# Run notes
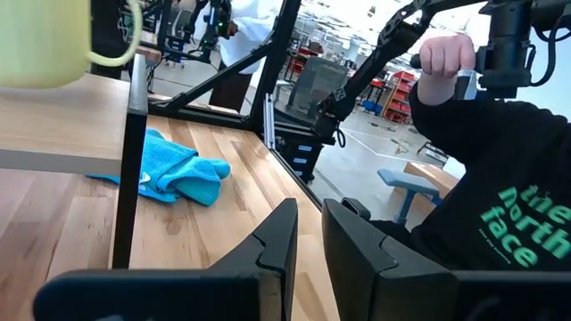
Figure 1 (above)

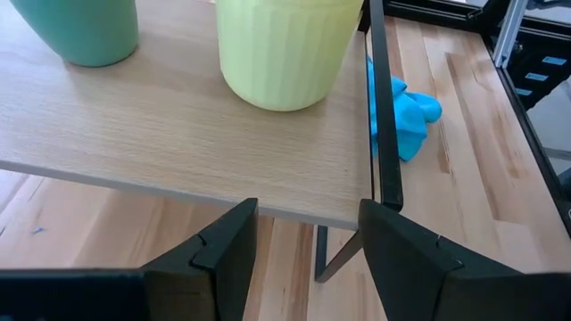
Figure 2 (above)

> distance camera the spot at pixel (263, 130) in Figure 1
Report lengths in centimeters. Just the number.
77.4
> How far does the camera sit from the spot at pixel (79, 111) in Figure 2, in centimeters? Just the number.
18.4
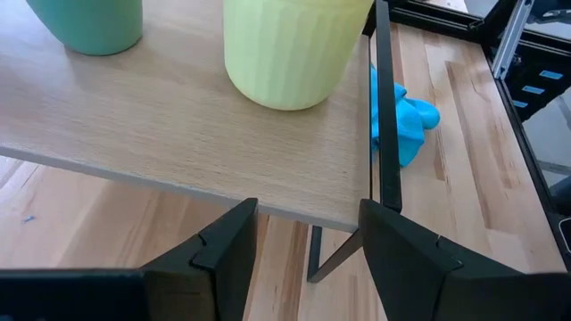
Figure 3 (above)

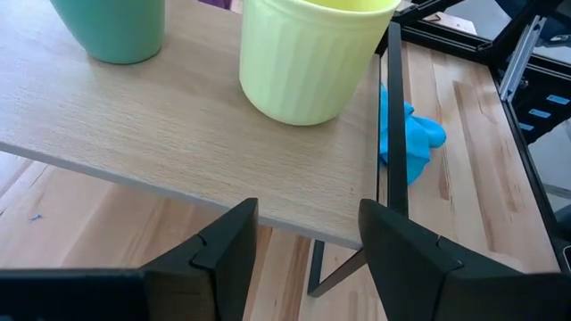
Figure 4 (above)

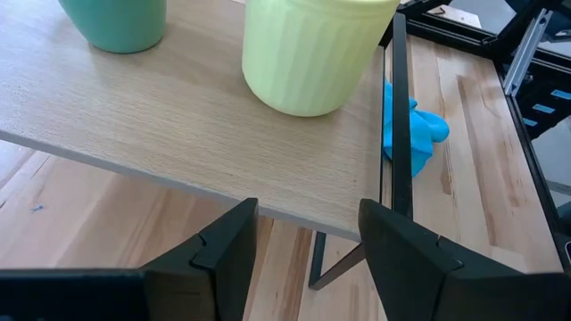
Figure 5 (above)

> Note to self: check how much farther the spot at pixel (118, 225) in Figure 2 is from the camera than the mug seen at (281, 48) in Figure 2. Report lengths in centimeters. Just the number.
13.4
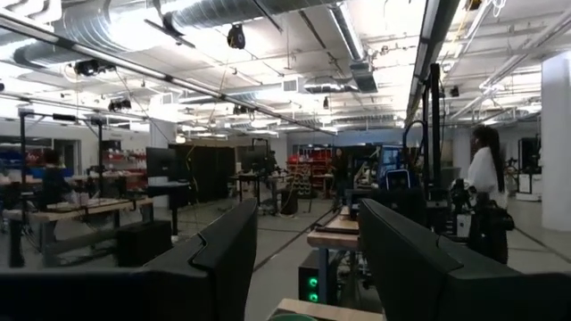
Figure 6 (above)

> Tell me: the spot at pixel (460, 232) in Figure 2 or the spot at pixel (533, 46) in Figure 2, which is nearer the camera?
spot at pixel (460, 232) in Figure 2
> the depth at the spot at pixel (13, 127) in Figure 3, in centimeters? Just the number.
16.4
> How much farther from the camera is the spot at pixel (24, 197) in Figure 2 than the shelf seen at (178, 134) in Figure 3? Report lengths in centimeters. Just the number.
11.1
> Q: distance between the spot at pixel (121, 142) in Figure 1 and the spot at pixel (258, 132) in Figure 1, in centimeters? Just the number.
59.8
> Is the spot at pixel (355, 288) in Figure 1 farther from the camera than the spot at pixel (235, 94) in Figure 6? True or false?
false
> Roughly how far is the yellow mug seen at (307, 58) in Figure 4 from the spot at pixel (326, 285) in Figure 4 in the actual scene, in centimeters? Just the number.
18.2
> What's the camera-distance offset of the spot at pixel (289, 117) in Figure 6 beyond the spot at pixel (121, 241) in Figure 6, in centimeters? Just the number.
265.0
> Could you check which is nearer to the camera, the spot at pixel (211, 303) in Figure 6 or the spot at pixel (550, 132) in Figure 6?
spot at pixel (211, 303) in Figure 6
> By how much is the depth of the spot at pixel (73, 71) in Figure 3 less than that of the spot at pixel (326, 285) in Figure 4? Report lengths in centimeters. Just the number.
4.9
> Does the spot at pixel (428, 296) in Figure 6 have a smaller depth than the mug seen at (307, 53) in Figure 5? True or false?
true
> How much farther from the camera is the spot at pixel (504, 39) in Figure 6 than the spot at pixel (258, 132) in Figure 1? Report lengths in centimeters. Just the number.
291.2
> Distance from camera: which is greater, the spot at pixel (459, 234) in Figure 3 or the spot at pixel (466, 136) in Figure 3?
spot at pixel (466, 136) in Figure 3
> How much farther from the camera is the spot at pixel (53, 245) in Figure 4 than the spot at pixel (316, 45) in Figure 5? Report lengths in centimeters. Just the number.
11.4
